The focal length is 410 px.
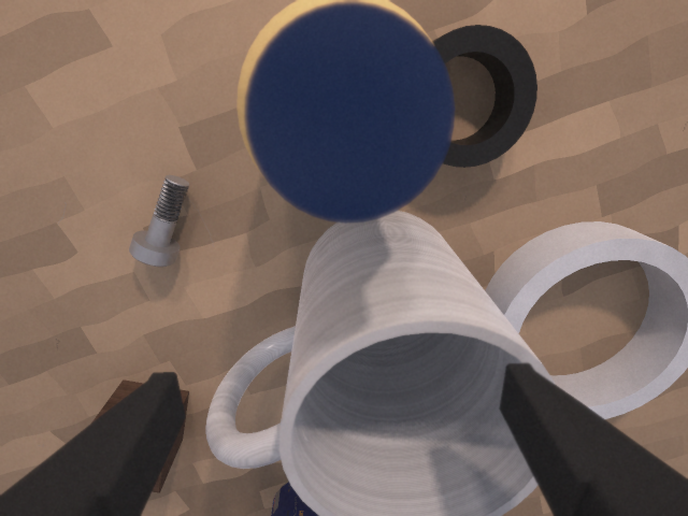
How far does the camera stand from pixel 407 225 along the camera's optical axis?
0.165m

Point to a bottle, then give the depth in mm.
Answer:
(345, 108), 59 mm

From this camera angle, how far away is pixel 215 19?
0.156m

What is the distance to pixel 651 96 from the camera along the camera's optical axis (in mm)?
171

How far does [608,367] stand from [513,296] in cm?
8.5

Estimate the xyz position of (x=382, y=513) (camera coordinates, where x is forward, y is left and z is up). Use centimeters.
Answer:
(12.3, -1.1, -7.6)

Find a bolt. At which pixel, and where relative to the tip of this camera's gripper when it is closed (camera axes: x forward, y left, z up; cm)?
[161,226], offset (7.2, 7.5, 4.4)

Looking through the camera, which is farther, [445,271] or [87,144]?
[87,144]

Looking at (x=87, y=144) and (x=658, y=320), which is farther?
(x=658, y=320)

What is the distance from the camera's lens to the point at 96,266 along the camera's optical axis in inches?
7.51

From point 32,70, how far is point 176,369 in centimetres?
14.4

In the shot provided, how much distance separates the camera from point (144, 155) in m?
0.173

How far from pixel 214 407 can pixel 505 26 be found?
0.590 feet

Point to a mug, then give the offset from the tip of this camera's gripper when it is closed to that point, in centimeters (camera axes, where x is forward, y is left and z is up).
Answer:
[389,393], offset (7.6, -2.0, -2.6)

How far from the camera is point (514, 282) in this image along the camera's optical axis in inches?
7.13

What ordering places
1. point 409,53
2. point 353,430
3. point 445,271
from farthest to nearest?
1. point 353,430
2. point 445,271
3. point 409,53

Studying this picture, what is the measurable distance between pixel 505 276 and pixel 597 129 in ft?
0.237

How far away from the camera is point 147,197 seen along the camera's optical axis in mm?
180

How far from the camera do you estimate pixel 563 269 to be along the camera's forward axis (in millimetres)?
172

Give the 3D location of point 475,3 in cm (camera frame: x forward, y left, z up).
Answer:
(15.7, -5.0, 9.6)
